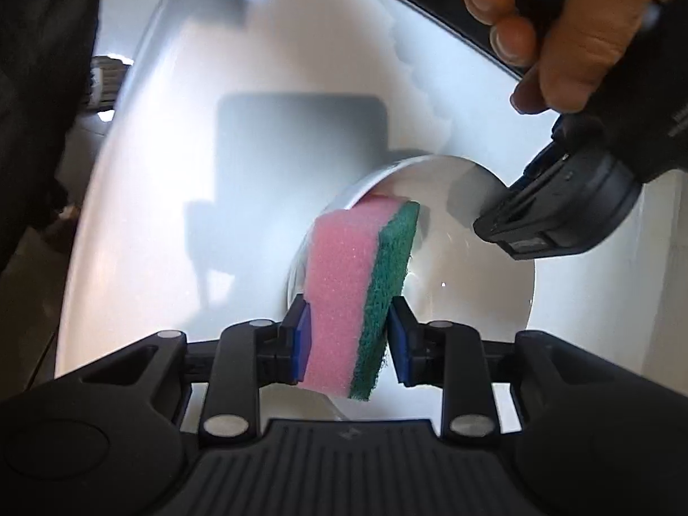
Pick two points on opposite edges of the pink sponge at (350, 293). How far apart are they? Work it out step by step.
Real size ≈ 2.7 cm
Opposite edges: (305, 284), (389, 302)
Size in the image = sqrt((389 - 305)^2 + (302 - 284)^2) = 86 px
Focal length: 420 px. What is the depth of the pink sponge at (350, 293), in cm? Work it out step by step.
Depth = focal length * real size / size in the image = 420 * 2.7 / 86 = 13.2 cm
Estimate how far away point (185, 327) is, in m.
0.211
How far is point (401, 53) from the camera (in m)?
0.267
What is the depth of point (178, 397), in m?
0.076
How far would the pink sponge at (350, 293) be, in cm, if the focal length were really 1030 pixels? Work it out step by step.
Depth = focal length * real size / size in the image = 1030 * 2.7 / 86 = 32.3 cm
